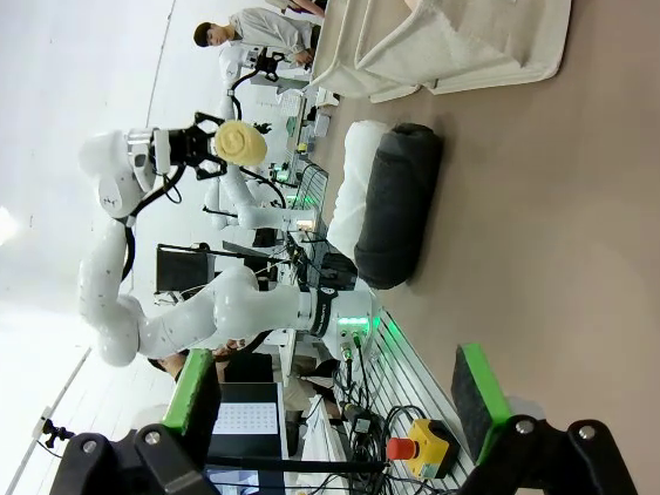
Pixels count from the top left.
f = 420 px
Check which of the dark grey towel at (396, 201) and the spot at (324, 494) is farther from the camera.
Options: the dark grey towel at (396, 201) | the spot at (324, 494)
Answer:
the spot at (324, 494)
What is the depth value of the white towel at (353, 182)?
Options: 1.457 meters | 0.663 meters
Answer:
0.663 meters
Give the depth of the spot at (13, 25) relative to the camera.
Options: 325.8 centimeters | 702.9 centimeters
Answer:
325.8 centimeters
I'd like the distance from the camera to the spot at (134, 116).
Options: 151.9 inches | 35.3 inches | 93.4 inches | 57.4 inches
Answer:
151.9 inches
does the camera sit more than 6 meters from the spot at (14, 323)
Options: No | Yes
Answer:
No
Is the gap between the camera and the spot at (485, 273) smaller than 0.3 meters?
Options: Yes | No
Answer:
No
